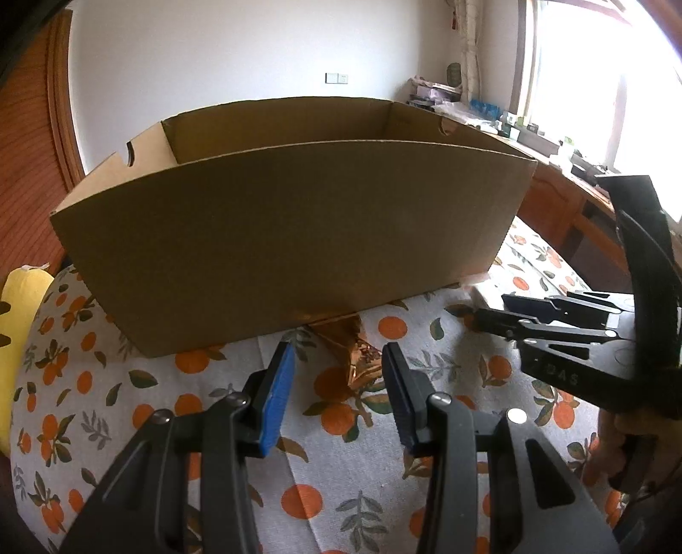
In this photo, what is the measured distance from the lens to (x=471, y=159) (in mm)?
118

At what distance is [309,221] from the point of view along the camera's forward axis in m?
0.115

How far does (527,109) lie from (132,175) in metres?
2.093

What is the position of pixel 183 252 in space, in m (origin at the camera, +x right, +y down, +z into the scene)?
(-0.069, -0.013, 0.101)

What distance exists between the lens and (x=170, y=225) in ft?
0.292

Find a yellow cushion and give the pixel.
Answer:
(17, 324)

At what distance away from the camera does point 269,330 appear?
166 mm

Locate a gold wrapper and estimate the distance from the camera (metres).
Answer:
(358, 358), 0.141 metres

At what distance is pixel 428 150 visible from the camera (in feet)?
0.348

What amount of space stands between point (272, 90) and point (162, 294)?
1.831 metres

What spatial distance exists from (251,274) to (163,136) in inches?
9.11

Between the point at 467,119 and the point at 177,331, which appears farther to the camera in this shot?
the point at 467,119

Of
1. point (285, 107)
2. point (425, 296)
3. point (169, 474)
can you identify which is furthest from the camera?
point (285, 107)

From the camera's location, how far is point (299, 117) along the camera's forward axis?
10.57 inches

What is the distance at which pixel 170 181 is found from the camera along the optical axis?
77 millimetres

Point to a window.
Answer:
[597,77]

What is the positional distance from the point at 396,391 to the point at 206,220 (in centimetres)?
9.7

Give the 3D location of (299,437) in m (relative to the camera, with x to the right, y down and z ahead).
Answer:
(-0.021, 0.084, 0.123)

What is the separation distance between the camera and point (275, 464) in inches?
4.34

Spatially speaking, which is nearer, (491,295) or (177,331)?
(177,331)
